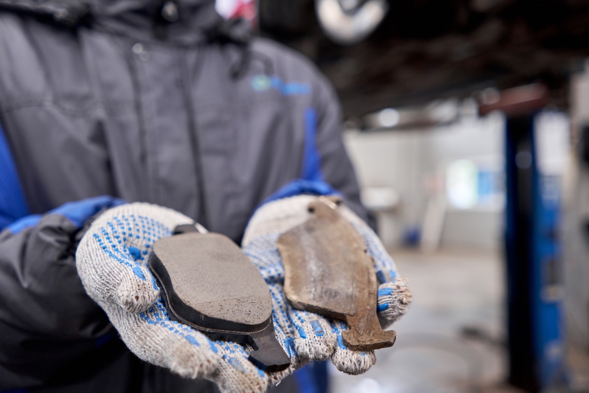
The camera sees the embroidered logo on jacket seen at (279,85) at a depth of 597 mm.
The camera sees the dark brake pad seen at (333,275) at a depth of 350 mm.
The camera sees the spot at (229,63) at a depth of 583 mm.
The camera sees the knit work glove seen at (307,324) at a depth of 317 mm.
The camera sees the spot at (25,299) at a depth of 344 mm.
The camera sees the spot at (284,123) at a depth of 580 mm.
